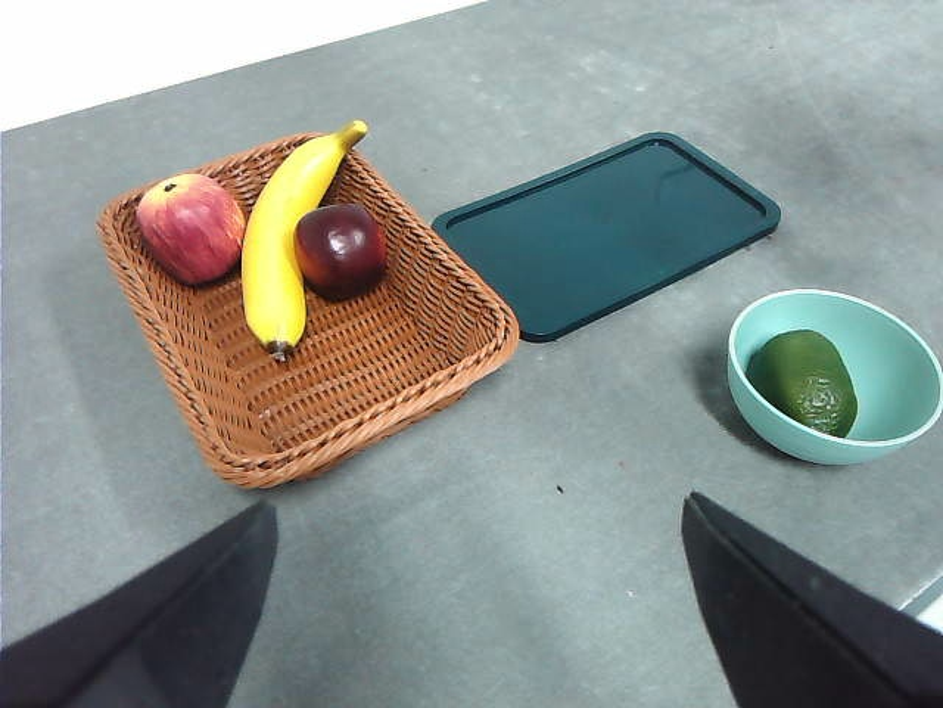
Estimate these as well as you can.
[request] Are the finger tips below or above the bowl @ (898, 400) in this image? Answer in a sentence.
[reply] The finger tips appear below the bowl @ (898, 400) in the image.
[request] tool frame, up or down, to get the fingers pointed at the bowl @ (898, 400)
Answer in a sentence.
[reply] In gripper coordinates, the vertical direction toward the bowl @ (898, 400) is down.
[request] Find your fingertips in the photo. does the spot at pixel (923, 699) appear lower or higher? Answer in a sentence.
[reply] The spot at pixel (923, 699) is lower in the photo.
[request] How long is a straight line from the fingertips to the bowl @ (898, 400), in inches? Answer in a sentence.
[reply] The straight-line distance between the gripper tips and the bowl @ (898, 400) is 15.3 inches.
